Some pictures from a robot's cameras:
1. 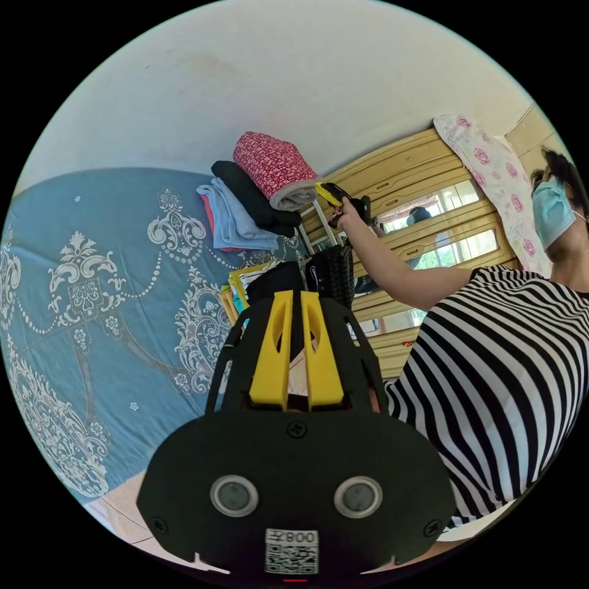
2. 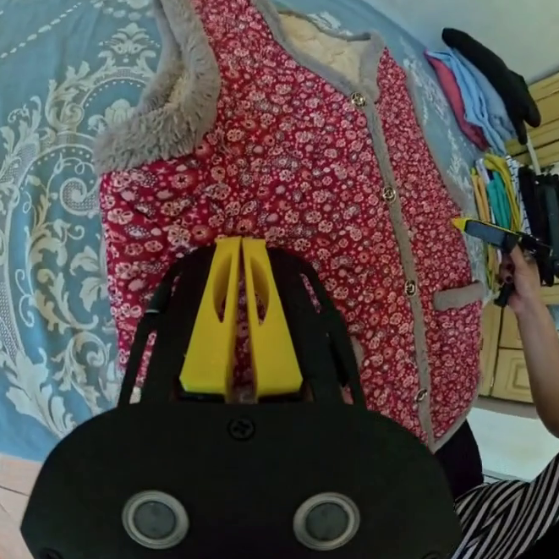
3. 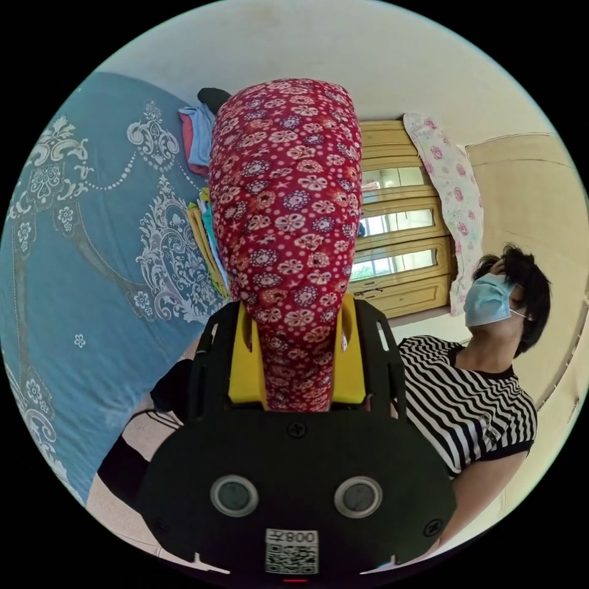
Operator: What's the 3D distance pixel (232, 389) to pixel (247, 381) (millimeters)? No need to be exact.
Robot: 8 mm
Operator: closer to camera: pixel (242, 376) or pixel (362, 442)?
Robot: pixel (362, 442)
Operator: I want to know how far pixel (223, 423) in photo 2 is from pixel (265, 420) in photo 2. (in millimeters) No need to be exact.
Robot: 10 mm
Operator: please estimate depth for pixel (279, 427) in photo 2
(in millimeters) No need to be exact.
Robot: 52 mm
